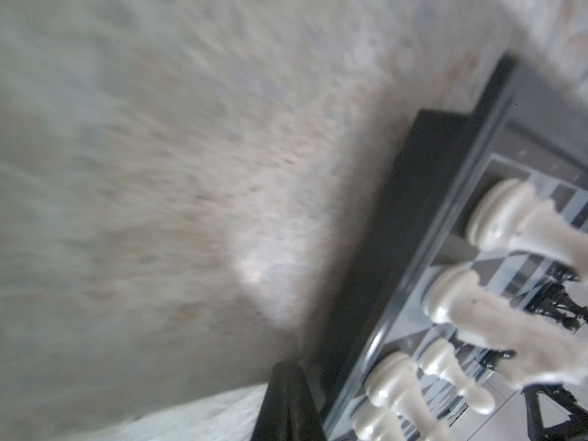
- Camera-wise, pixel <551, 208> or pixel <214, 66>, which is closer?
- pixel <214, 66>
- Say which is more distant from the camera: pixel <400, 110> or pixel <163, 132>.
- pixel <400, 110>
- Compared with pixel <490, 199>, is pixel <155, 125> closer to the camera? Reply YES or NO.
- YES
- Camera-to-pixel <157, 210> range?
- about 1.8 inches
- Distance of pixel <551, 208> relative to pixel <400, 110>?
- about 2.1 inches
